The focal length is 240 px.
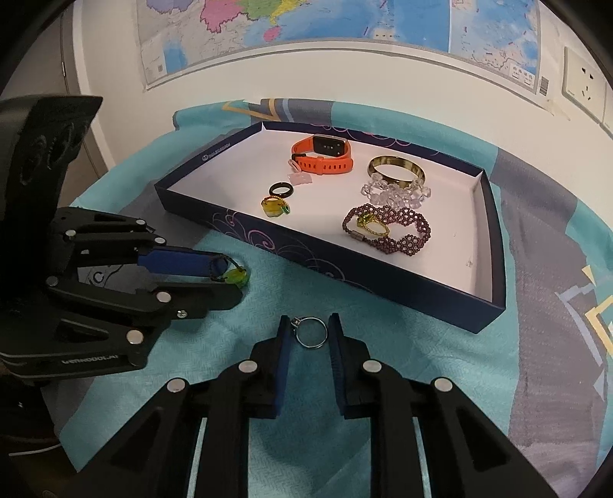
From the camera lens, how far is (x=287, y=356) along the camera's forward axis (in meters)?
0.096

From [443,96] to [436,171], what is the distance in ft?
0.437

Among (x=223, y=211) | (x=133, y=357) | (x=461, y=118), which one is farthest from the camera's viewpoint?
(x=461, y=118)

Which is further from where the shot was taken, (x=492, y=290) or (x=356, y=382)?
(x=492, y=290)

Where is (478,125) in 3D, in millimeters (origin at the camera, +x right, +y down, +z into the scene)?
(237, -195, 218)

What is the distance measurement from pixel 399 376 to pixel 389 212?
0.440ft

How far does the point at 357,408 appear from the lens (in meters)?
0.066

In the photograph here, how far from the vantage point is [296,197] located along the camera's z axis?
0.204 meters

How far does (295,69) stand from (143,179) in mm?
299

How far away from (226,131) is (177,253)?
14.07 inches

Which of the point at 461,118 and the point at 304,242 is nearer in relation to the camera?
the point at 304,242

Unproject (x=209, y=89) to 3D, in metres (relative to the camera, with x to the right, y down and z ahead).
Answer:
(-0.219, -0.390, 0.380)

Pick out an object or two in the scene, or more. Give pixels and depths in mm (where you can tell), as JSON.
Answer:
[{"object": "small setting", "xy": [311, 332], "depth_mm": 127}, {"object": "wall map", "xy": [307, 23]}]

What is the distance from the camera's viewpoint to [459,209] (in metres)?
0.190

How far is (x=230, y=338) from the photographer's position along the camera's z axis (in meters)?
0.126

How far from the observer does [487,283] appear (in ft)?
0.401

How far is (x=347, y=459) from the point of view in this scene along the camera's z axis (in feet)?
0.267

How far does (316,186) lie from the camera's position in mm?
214
